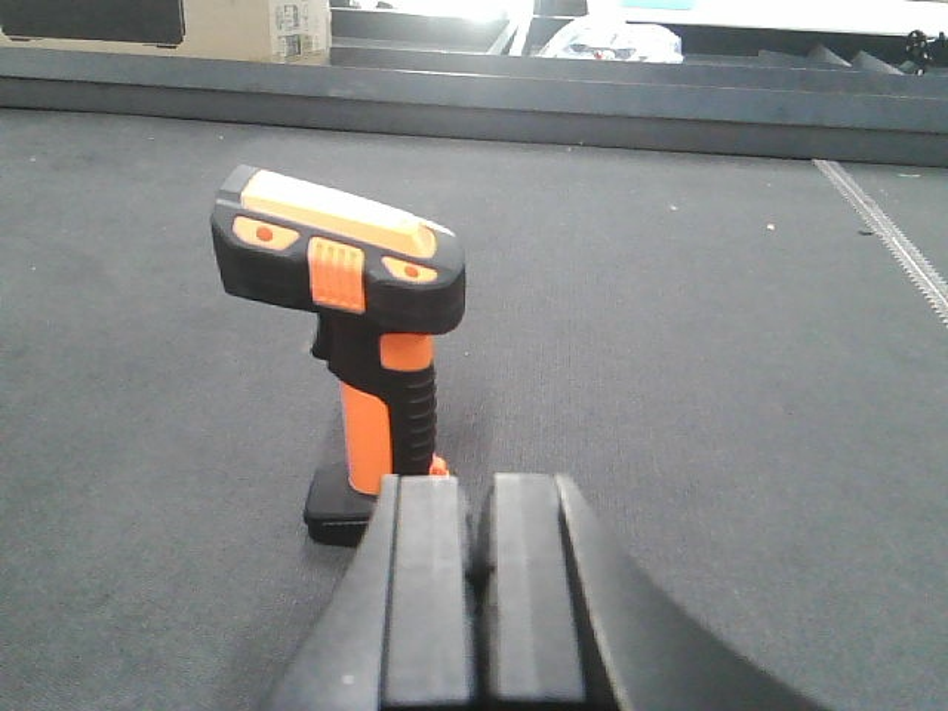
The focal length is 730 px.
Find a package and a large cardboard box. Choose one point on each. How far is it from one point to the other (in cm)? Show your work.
Package: at (594, 36), depth ≈ 155.7 cm
Large cardboard box: at (255, 30), depth ≈ 92.2 cm
Difference across the image ≈ 58.2 cm
Depth difference = 155.7 - 92.2 = 63.5 cm
Total distance = √(difference across the image² + depth difference²) = √(58.2² + 63.5²) = 86.1 cm
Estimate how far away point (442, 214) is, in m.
0.733
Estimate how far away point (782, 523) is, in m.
0.394
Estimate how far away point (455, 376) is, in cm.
50.2
